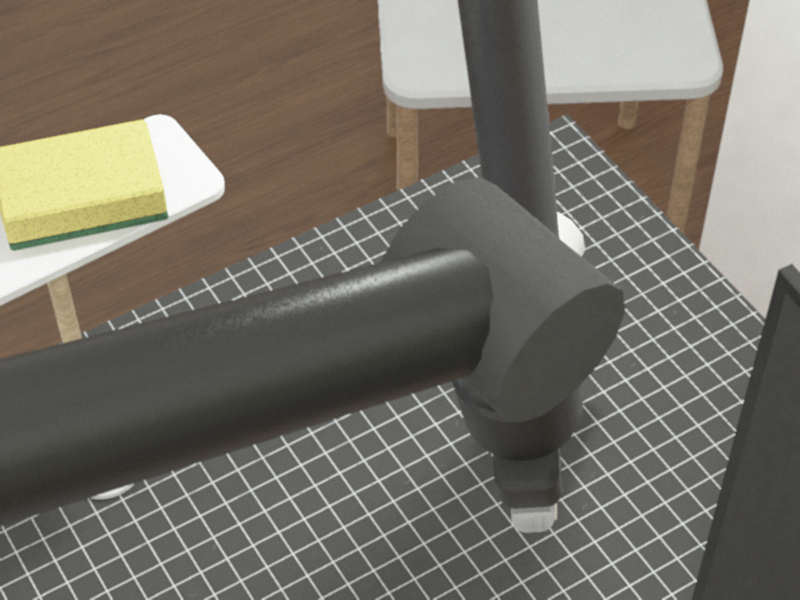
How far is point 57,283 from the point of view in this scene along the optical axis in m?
1.058

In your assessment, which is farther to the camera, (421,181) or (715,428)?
(421,181)

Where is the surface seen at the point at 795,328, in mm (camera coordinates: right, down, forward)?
(188, 14, 792)

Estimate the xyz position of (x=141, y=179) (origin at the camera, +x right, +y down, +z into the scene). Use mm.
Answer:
(-156, -73, 1003)

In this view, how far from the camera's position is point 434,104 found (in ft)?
6.995

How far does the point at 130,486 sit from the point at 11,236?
0.934ft

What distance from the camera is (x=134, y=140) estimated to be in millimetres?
1024

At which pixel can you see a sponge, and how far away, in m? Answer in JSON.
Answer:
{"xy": [80, 185], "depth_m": 1.000}

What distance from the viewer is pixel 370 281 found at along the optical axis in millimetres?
663

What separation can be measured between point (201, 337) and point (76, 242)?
421 mm

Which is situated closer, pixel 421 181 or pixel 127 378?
pixel 127 378

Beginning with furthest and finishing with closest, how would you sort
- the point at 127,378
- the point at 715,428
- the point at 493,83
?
the point at 715,428 > the point at 493,83 > the point at 127,378

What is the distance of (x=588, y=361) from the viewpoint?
72.8 centimetres

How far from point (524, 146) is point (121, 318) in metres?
0.430

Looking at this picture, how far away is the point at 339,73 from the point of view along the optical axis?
2.815 meters

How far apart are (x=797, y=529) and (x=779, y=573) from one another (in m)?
0.048

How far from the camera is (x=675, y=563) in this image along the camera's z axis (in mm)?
1177

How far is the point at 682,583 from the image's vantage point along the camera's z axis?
1.167 metres
